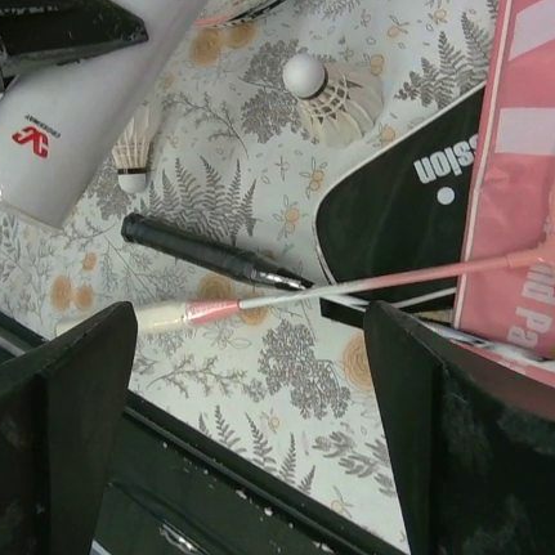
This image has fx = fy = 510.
Sliding the shuttlecock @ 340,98 over to the black cover @ 383,223 would move it in the image in this vertical direction: down.
To come in line with the gripper, the black cover @ 383,223 has to travel across the image to the left.
As seen in the photo, from the gripper the shuttlecock is off to the right.
From the black cover @ 383,223, the spot where the black racket handle @ 245,265 is lies, in the camera's frame, 3.7 inches left, 1.2 inches down and 1.6 inches forward.
